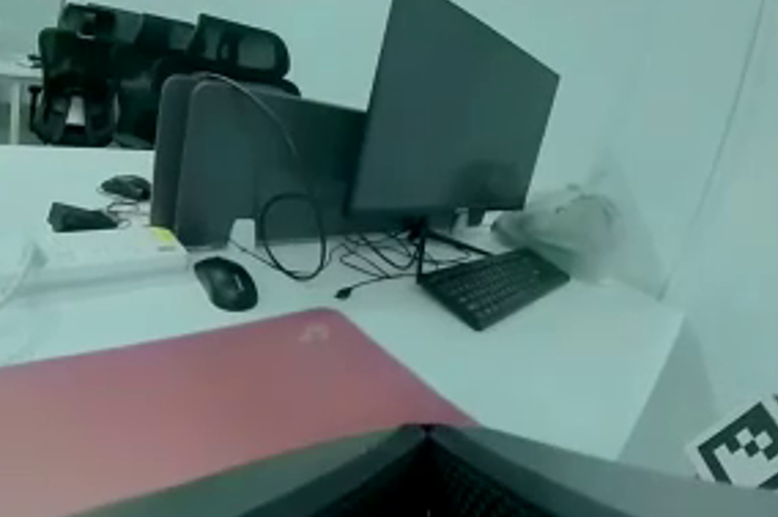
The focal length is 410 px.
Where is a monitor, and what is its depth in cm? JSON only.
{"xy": [458, 99], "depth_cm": 70.1}
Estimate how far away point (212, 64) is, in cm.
116.4
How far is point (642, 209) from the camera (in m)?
1.070
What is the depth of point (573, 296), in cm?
86.0
